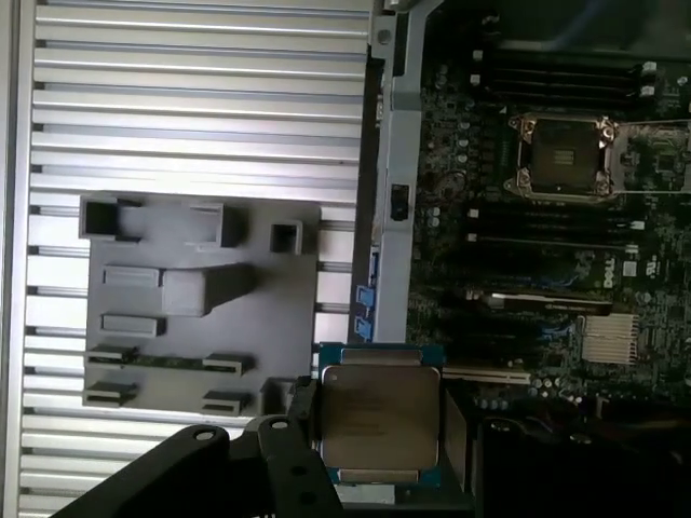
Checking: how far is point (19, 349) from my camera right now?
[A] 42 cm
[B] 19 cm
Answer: [A]
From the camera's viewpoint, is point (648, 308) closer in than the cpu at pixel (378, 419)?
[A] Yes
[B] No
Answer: [B]
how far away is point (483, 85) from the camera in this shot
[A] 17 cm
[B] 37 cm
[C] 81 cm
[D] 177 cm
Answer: [B]
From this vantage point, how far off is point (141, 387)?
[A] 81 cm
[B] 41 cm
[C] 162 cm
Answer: [B]
